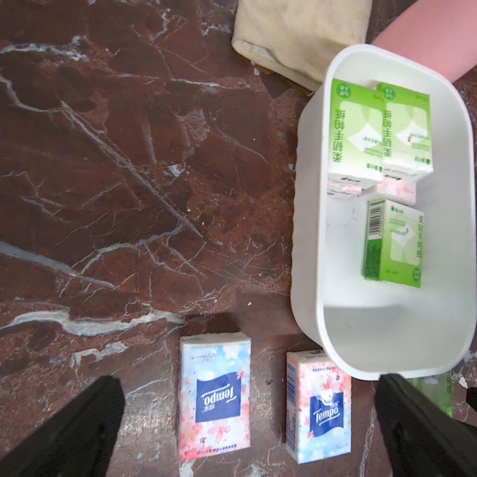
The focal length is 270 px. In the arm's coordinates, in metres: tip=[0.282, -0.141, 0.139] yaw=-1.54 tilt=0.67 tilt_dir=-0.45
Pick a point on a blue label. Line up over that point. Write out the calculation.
Blue label: pixel (216, 391)
Spot straight below the gripper: (193, 322)
Error right in the image ≈ 0.013 m
Error up in the image ≈ -0.041 m
Image right, in the arm's axes = (cos(yaw), sin(yaw)) = (cos(-1.54), sin(-1.54)) = (0.031, -1.000)
Image up, in the arm's axes = (-sin(yaw), cos(yaw)) = (1.000, 0.031)
Move = error right · image right + error up · image up = 0.013 · (0.031, -1.000) + (-0.041) · (1.000, 0.031) = (-0.041, -0.014) m
New position = tip + move = (0.282, -0.141) + (-0.041, -0.014) = (0.241, -0.155) m
Length of the move = √((-0.041)² + (-0.014)²) = 0.043 m
Already lined up (within 0.02 m)? 0.043 ≥ 0.02, so no
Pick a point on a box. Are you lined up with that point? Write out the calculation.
Box: pixel (394, 221)
Spot straight below the gripper: (193, 322)
Error right in the image ≈ 0.182 m
Error up in the image ≈ 0.082 m
Image right, in the arm's axes = (cos(yaw), sin(yaw)) = (cos(-1.54), sin(-1.54)) = (0.031, -1.000)
Image up, in the arm's axes = (-sin(yaw), cos(yaw)) = (1.000, 0.031)
Move = error right · image right + error up · image up = 0.182 · (0.031, -1.000) + 0.082 · (1.000, 0.031) = (0.088, -0.179) m
New position = tip + move = (0.282, -0.141) + (0.088, -0.179) = (0.370, -0.320) m
Length of the move = √(0.088² + (-0.179)²) = 0.199 m
Lined up (within 0.02 m)? 0.199 ≥ 0.02, so no
